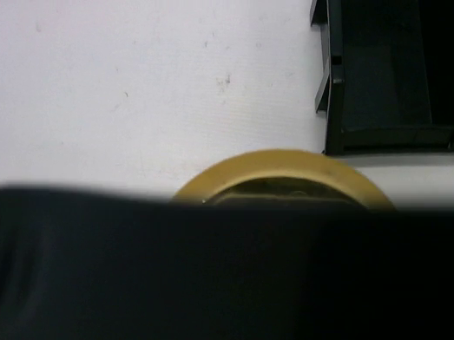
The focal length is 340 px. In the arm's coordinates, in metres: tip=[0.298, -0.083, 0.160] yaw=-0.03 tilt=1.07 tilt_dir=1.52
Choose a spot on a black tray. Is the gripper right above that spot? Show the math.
Black tray: at (409, 80)
Going straight down, the gripper lands at: (255, 263)
Gap right in the image ≈ 0.143 m
Gap up in the image ≈ 0.172 m
Image right, in the arm's axes = (cos(yaw), sin(yaw)) = (cos(-0.03), sin(-0.03)) = (1.000, -0.030)
Image up, in the arm's axes = (-sin(yaw), cos(yaw)) = (0.030, 1.000)
Move = gap right * image right + gap up * image up = 0.143 * (1.000, -0.030) + 0.172 * (0.030, 1.000) = (0.148, 0.168) m
Goal = tip + move = (0.298, -0.083) + (0.148, 0.168) = (0.446, 0.085) m
Length of the move = sqrt(0.148^2 + 0.168^2) = 0.224 m
Lined up (within 0.02 m)? 0.224 >= 0.02, so no
